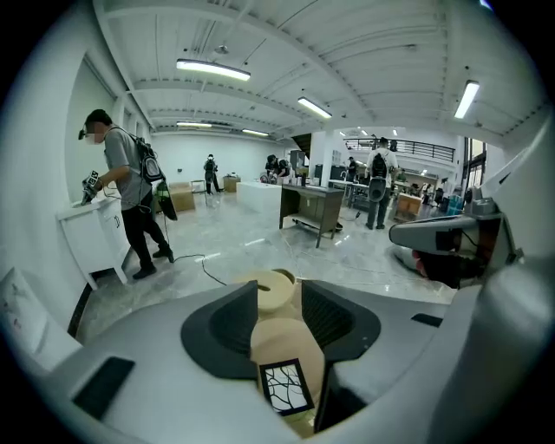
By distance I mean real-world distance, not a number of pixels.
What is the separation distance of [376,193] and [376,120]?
258.4 cm

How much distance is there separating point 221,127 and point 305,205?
4791 mm

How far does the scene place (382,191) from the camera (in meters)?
2.137

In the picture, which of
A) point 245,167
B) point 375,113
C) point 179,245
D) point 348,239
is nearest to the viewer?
point 179,245

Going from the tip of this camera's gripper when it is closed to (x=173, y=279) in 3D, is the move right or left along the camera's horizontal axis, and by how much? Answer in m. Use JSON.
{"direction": "left", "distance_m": 1.009}

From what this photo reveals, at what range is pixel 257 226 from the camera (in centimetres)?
227.1

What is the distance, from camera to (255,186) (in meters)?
3.136

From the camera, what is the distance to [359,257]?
1.512 m

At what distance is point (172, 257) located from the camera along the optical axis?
1.194 m

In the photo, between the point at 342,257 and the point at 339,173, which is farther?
the point at 339,173

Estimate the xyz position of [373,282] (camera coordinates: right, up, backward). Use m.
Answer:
(0.975, -0.662, -1.091)

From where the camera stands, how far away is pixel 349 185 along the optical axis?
3957 mm

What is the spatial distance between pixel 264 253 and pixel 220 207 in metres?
2.255

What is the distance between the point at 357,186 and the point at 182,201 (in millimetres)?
4851

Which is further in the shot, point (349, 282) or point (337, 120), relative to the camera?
point (337, 120)

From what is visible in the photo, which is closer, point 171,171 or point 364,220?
point 364,220

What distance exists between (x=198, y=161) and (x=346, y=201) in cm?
593.9

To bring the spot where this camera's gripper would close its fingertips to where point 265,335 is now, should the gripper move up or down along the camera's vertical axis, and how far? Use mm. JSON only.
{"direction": "down", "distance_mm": 524}

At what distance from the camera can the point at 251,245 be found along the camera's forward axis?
5.517 ft

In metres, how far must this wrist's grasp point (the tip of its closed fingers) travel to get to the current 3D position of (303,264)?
1.381

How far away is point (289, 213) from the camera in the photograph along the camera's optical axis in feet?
7.364

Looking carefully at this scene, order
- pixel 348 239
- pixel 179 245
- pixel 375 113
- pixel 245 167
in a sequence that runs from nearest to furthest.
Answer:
pixel 179 245 → pixel 348 239 → pixel 375 113 → pixel 245 167

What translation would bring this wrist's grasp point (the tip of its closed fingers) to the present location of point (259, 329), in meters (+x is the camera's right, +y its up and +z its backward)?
(-0.102, -0.510, -0.431)

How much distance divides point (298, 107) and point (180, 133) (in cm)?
428.7

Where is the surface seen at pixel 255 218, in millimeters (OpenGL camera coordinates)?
(-465, -19, -2617)

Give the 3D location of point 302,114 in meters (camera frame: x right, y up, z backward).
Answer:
(0.760, 3.295, -3.503)

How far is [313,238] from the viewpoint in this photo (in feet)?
6.397
